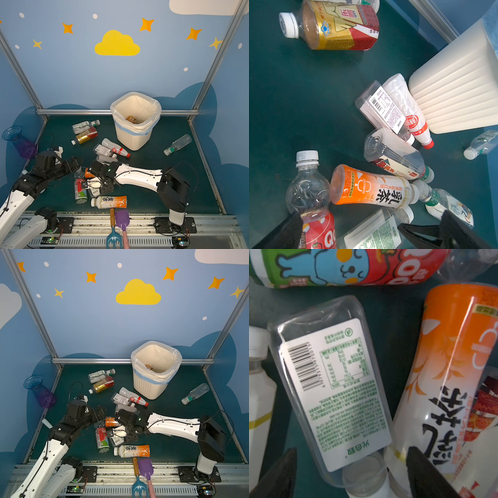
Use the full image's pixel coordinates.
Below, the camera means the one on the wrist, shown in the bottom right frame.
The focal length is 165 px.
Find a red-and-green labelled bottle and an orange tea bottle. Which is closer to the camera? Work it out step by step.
Red-and-green labelled bottle: pixel (354, 254), depth ≈ 8.9 cm
Orange tea bottle: pixel (456, 366), depth ≈ 11.6 cm
Comparison: 8.9 < 11.6
Answer: red-and-green labelled bottle
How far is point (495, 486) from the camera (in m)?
0.141
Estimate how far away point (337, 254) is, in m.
0.087
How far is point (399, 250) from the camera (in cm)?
9.2
